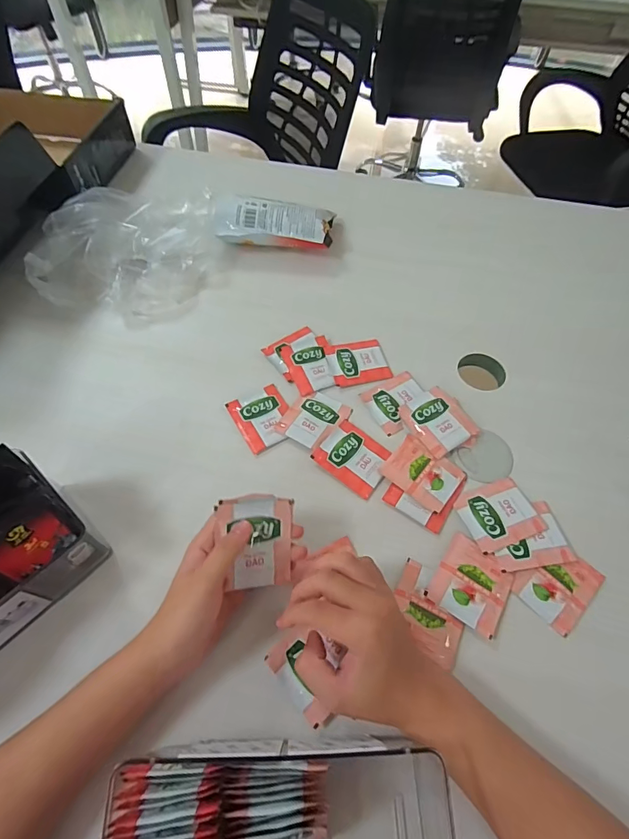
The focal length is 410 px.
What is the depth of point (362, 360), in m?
0.529
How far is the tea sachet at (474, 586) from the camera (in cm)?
39.1
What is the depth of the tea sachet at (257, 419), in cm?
48.4
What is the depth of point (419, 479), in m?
0.445
